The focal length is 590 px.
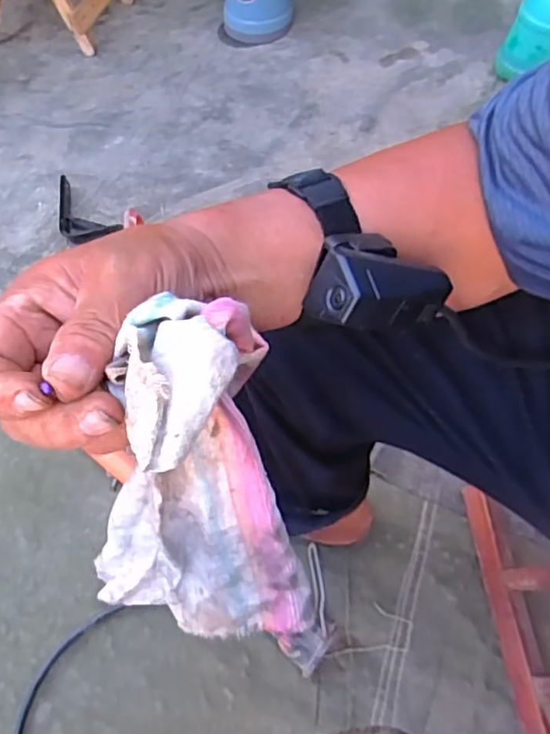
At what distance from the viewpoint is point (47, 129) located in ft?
3.677

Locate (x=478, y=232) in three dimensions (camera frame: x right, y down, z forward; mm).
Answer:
(98, -73, 330)

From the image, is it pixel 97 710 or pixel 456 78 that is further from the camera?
pixel 456 78

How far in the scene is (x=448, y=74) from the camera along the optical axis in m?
1.313

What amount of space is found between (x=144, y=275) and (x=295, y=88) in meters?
1.199

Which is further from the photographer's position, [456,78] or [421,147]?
[456,78]

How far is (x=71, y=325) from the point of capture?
212 millimetres

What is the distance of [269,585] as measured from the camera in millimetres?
290

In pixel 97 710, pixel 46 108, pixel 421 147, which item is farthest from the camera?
pixel 46 108

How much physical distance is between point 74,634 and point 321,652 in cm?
27.2

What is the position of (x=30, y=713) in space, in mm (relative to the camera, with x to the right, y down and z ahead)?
(-270, 367, 643)

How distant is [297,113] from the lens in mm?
1219

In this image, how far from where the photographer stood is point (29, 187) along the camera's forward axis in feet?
3.310

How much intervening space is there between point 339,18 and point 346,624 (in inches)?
51.58

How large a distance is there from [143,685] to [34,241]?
0.689 meters

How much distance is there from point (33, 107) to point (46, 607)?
3.244 ft

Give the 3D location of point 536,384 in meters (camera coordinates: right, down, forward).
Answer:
(0.144, 0.005, 0.397)

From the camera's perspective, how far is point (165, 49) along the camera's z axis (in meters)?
1.350

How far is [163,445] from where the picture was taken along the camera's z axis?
0.660ft

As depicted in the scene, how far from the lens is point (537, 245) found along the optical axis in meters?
0.309

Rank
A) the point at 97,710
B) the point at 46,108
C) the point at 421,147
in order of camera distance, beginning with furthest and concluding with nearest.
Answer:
the point at 46,108 → the point at 97,710 → the point at 421,147

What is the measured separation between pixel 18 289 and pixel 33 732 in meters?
0.598

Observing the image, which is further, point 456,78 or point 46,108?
point 456,78
